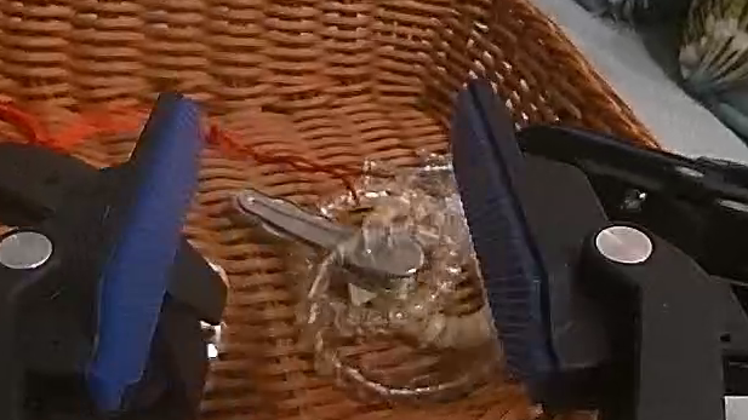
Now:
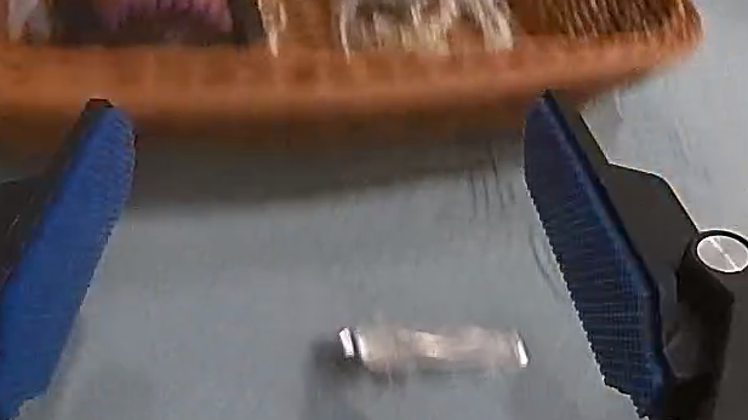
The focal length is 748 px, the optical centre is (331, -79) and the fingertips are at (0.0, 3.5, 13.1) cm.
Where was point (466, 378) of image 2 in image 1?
out of view
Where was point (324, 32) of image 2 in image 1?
[283, 308]
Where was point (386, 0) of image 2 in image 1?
[367, 268]
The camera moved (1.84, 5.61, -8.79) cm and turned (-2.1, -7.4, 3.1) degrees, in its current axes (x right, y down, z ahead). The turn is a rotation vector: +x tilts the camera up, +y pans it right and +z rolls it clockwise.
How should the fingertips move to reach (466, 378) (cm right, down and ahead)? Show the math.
Match in image 1: out of view, so can't triangulate
Depth by eye ≈ 18.0 cm
Right of the camera ≈ 3.8 cm
Down from the camera ≈ 12.9 cm
From the fingertips = (right, down, depth) − fingertips = (3.8, 12.9, 18.0) − (0.0, 3.5, 13.1) = (3.8, 9.4, 4.9) cm
Between the fingers? no
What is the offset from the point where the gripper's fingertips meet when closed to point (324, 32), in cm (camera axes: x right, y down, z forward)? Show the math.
Match in image 1: (283, 308)
Lens distortion: too large to triangulate
Depth by eye ≈ 28.0 cm
Right of the camera = (x − centre x) × depth / focal length = (324 − 331) × 28.0 / 748 = -0.3 cm
Down from the camera = (y − centre y) × depth / focal length = (32 − (-79)) × 28.0 / 748 = 4.2 cm
From the fingertips = (right, down, depth) − fingertips = (-0.3, 4.2, 28.0) − (0.0, 3.5, 13.1) = (-0.3, 0.7, 14.9) cm
Between the fingers? no
